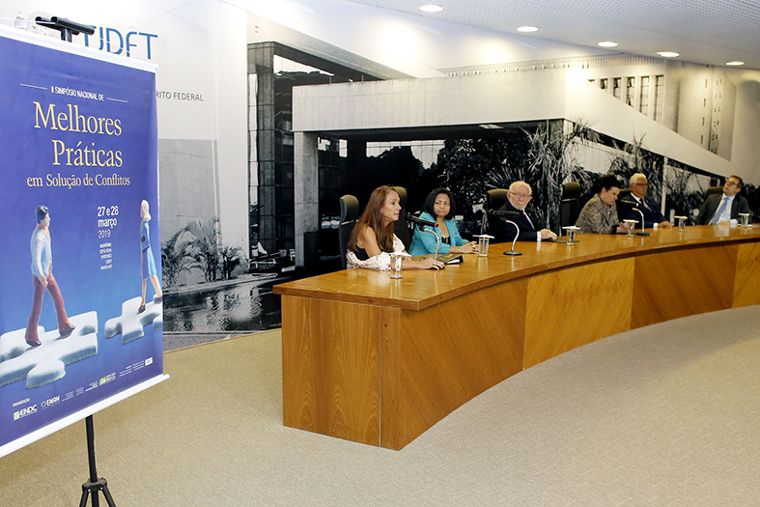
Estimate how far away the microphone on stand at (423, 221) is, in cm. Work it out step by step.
Endpoints: (405, 216), (438, 226)
Physical size: about 21.3 cm
Apparent size = sqrt((438 - 405)^2 + (226 - 216)^2) = 34 px
Focal length: about 620 px
Depth = focal length * physical size / apparent size = 620 * 21.3 / 34 = 388.4 cm
